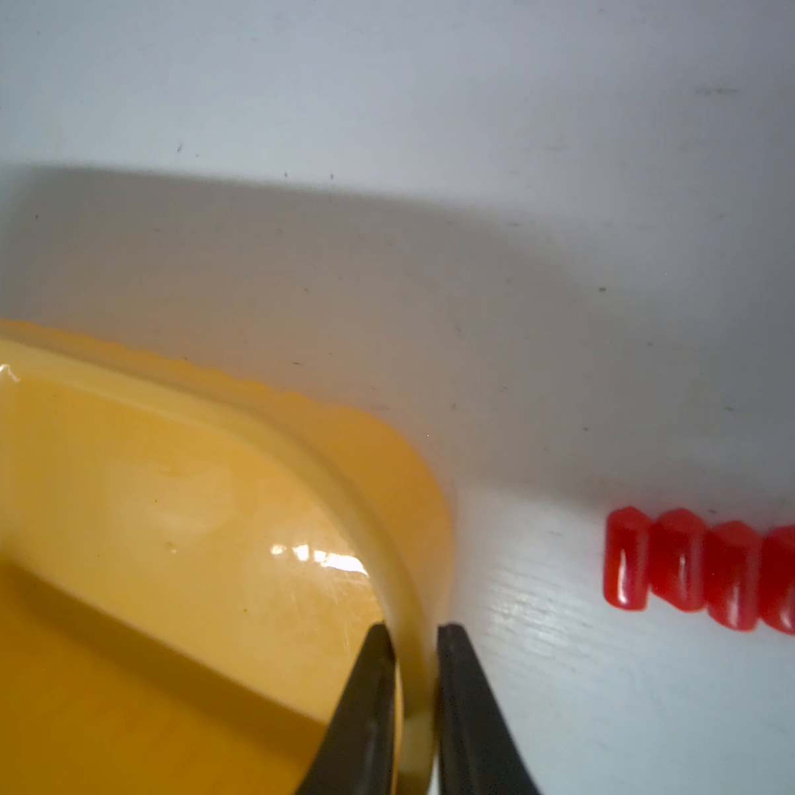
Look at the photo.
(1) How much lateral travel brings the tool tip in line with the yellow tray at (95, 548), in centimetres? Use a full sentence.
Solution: Measured left/right from the fingertips, the yellow tray at (95, 548) sits 13.1 centimetres to the left.
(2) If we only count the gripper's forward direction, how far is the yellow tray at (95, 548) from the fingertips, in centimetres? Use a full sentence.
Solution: The yellow tray at (95, 548) lies ahead of the gripper tips, along the gripper axis, by 7.7 centimetres.
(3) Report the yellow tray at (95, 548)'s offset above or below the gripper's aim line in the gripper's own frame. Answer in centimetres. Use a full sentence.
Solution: The up/down offset of the yellow tray at (95, 548) from the tool axis, in the gripper's own frame, is 4.9 centimetres down.
